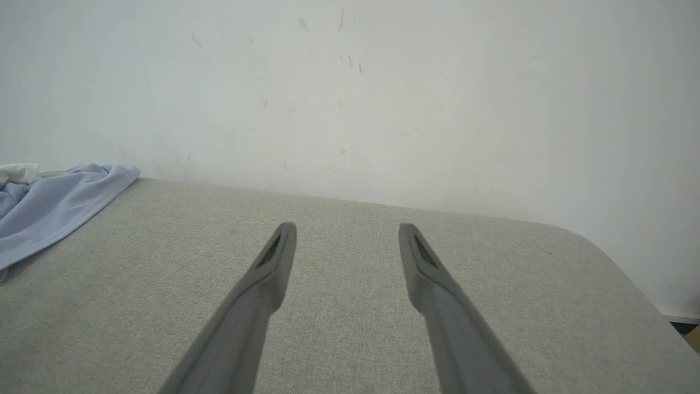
i need the depth for the garment at (50, 202)
(a) 35.5 centimetres
(b) 75.3 centimetres
(a)
Find the depth of the spot at pixel (107, 250).
(a) 30.4 centimetres
(b) 58.6 centimetres
(a)
which is deeper the spot at pixel (417, 121) or the spot at pixel (171, 258)
(a) the spot at pixel (417, 121)
(b) the spot at pixel (171, 258)
(a)
which is deeper the spot at pixel (185, 294) or the spot at pixel (509, 105)
(a) the spot at pixel (185, 294)
(b) the spot at pixel (509, 105)
(b)
What distance separates the spot at pixel (84, 96) from the camera?
(a) 91.8 centimetres
(b) 57.3 centimetres
(b)
